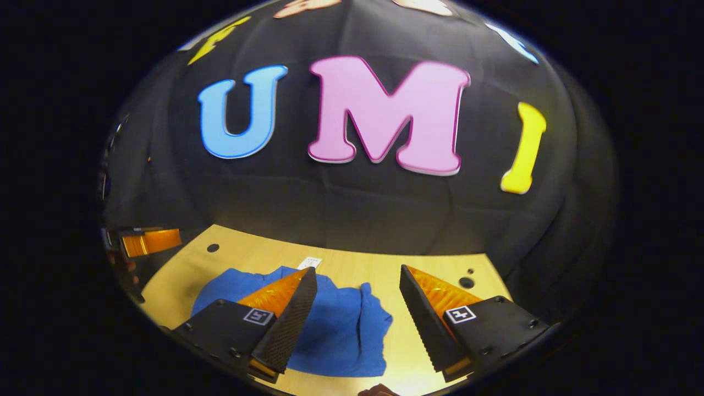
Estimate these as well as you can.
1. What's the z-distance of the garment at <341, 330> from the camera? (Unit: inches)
Approx. 10.3 inches.
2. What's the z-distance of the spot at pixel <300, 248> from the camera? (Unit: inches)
Approx. 21.5 inches.
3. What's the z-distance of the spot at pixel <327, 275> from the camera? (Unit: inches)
Approx. 17.4 inches.
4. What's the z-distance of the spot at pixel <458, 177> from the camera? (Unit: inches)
Approx. 14.1 inches.
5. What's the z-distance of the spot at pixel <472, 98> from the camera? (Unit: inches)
Approx. 10.2 inches.
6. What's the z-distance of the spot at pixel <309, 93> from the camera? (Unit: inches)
Approx. 12.4 inches.
